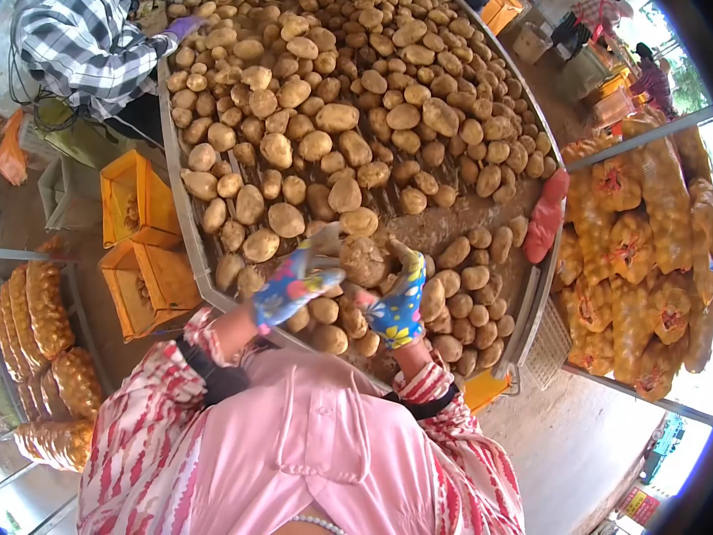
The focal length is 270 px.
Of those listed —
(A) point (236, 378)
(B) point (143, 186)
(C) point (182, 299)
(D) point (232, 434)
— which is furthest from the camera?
(C) point (182, 299)

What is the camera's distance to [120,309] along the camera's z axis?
0.66m

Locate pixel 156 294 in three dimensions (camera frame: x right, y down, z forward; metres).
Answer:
(-0.597, 0.086, 0.662)

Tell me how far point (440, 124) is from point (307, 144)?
27.5cm

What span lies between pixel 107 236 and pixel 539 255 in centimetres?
131.1

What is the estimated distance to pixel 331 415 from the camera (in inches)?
9.85

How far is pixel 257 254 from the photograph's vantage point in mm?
485

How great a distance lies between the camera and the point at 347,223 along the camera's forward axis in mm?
506

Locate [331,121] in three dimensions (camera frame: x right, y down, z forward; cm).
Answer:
(-4.3, -29.4, 49.3)

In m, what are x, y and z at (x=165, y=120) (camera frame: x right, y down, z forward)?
(-0.416, -0.330, 0.434)

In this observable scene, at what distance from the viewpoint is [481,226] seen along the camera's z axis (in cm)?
60.7

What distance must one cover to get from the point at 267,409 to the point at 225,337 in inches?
4.36

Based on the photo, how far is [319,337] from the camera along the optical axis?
0.51 metres

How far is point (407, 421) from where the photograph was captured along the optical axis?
10.76 inches

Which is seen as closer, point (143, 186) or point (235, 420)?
point (235, 420)

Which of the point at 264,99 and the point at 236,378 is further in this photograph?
the point at 264,99

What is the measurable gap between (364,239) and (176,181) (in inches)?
16.13

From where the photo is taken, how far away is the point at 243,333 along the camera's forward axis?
0.31m

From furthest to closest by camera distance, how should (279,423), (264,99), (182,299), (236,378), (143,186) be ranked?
(182,299)
(143,186)
(264,99)
(236,378)
(279,423)

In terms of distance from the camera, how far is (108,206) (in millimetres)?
645

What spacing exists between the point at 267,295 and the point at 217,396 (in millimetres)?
153

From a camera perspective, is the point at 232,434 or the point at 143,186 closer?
the point at 232,434

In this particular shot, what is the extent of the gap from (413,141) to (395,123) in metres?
0.06
